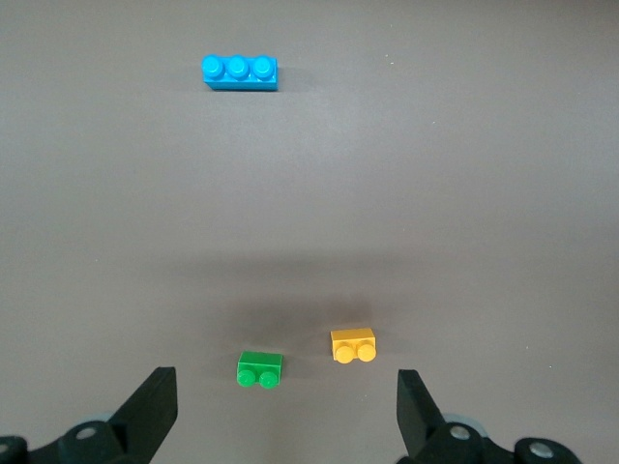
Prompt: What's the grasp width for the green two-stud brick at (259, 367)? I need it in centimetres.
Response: 6cm

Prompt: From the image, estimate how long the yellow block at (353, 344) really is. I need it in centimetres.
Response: It's 6cm long.

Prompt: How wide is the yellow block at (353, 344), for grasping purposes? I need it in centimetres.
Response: Around 5cm, I'd say.

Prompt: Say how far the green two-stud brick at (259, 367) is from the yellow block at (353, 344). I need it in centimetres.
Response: About 14cm, straight-line.

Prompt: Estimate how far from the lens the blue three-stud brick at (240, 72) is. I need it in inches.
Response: It's about 19in away.

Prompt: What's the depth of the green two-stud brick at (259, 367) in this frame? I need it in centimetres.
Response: It's roughly 54cm from the lens.

